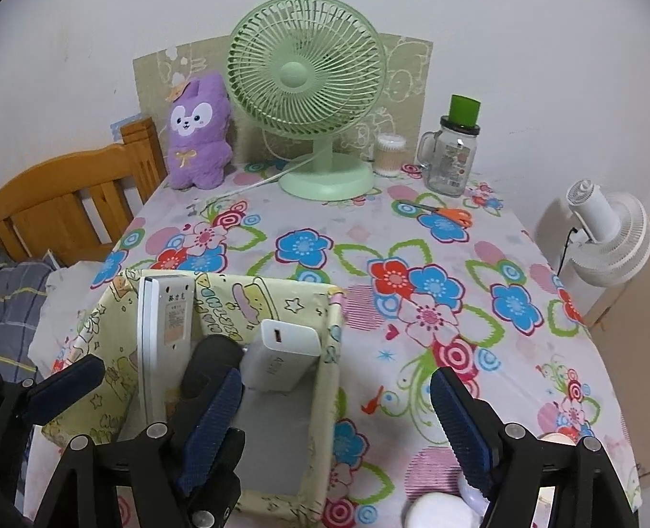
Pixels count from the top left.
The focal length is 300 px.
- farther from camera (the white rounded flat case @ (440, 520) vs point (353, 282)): point (353, 282)
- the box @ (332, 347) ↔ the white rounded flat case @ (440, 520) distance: 0.158 metres
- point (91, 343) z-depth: 0.171 metres
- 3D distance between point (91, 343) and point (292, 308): 0.168 metres
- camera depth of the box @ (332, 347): 0.170 metres
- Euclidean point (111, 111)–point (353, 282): 0.654 metres
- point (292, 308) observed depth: 0.217 metres
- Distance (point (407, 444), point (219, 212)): 0.420 metres
